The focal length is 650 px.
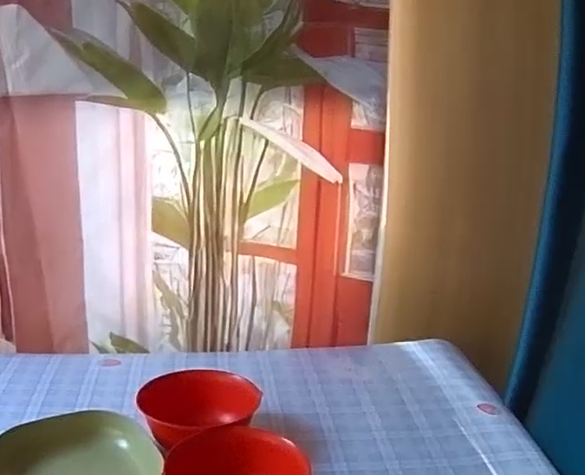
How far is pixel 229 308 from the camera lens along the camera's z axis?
87.0 centimetres

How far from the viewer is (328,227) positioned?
33.41 inches

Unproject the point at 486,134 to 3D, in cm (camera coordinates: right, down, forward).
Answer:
(28.0, -15.1, 89.3)

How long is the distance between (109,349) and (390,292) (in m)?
0.40

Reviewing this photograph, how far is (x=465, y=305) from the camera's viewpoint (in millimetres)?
966

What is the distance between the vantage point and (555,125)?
84.3 cm

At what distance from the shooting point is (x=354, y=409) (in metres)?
0.68

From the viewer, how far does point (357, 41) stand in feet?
2.60

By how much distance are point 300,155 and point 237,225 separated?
0.12 m

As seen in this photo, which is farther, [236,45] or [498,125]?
[498,125]

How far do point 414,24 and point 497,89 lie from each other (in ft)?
0.51

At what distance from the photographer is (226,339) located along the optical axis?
0.88 meters

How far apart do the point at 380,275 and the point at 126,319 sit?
35.5 cm

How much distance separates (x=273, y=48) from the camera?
0.78 meters

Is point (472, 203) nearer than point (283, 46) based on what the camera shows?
No

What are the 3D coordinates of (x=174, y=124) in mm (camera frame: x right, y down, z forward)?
(-143, -144, 799)

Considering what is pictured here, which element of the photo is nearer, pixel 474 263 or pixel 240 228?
pixel 240 228

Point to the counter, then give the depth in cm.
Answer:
[384, 427], 65.0 cm
